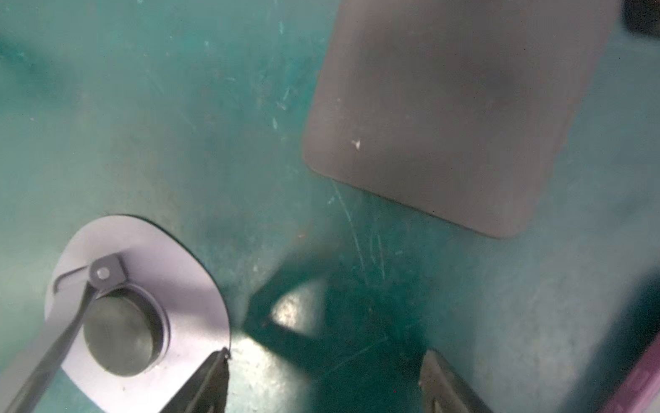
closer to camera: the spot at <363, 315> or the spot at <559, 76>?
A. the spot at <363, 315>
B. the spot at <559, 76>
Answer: B
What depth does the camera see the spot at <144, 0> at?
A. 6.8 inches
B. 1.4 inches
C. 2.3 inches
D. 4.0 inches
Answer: D
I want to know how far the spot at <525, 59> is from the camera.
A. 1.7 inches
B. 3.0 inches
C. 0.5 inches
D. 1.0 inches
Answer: B
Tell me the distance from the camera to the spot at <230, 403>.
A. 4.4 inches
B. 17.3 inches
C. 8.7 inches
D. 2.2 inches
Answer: A
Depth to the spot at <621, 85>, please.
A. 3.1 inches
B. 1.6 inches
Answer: A
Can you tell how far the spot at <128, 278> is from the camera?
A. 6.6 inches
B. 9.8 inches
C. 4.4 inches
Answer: C
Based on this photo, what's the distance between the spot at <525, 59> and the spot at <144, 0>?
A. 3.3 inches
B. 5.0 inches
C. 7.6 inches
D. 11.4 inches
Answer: B
